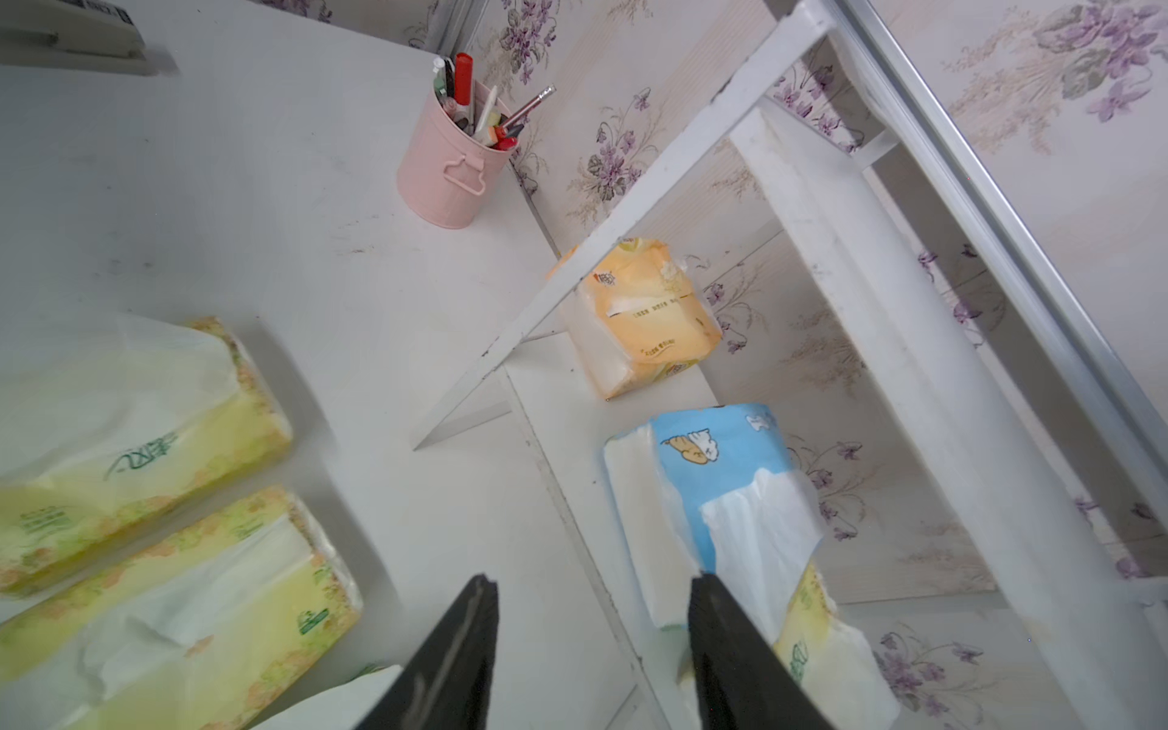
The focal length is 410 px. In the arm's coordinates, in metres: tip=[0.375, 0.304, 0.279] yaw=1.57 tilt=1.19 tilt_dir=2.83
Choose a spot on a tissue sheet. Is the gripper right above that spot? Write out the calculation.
Tissue sheet: pixel (180, 640)
Spot straight below the gripper: (341, 646)
Error right in the image ≈ -0.080 m
Error up in the image ≈ -0.002 m
Image right, in the arm's axes = (cos(yaw), sin(yaw)) = (cos(1.57), sin(1.57)) = (0.001, 1.000)
Image up, in the arm's axes = (-sin(yaw), cos(yaw)) = (-1.000, 0.001)
Move = error right × image right + error up × image up = -0.080 × (0.001, 1.000) + (-0.002) × (-1.000, 0.001) = (0.002, -0.080) m
Target = tip + move = (0.375, 0.304) + (0.002, -0.080) = (0.377, 0.224) m
Length of the move = √(0.002² + (-0.080)²) = 0.080 m
Lined up (within 0.02 m)? 0.080 ≥ 0.02, so no
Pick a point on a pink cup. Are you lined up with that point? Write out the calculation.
Pink cup: pixel (448, 171)
Spot straight below the gripper: (341, 646)
Error right in the image ≈ -0.039 m (measured in the arm's xy plane; from this camera angle, the point appears right of the landing spot)
Error up in the image ≈ 0.381 m
Image right, in the arm's axes = (cos(yaw), sin(yaw)) = (cos(1.57), sin(1.57)) = (0.001, 1.000)
Image up, in the arm's axes = (-sin(yaw), cos(yaw)) = (-1.000, 0.001)
Move = error right × image right + error up × image up = -0.039 × (0.001, 1.000) + 0.381 × (-1.000, 0.001) = (-0.381, -0.039) m
Target = tip + move = (0.375, 0.304) + (-0.381, -0.039) = (-0.006, 0.265) m
Length of the move = √((-0.381)² + (-0.039)²) = 0.383 m
Lined up (within 0.02 m)? 0.383 ≥ 0.02, so no
